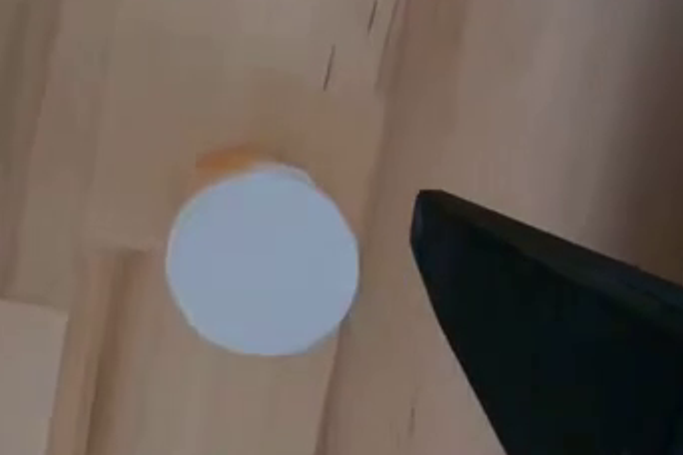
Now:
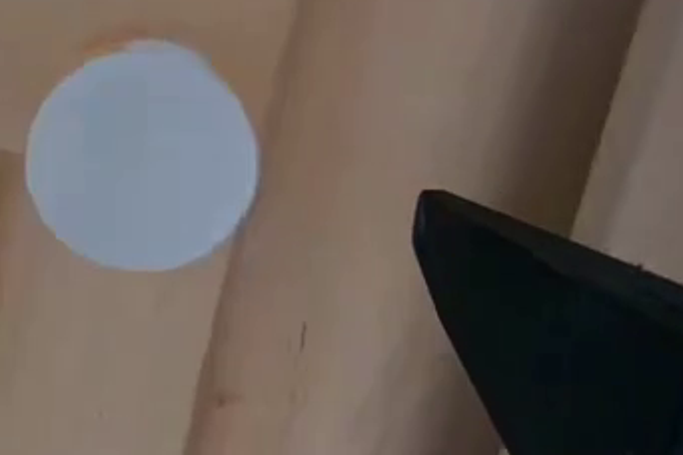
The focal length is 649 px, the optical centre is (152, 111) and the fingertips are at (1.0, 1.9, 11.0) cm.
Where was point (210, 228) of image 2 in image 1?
[320, 316]
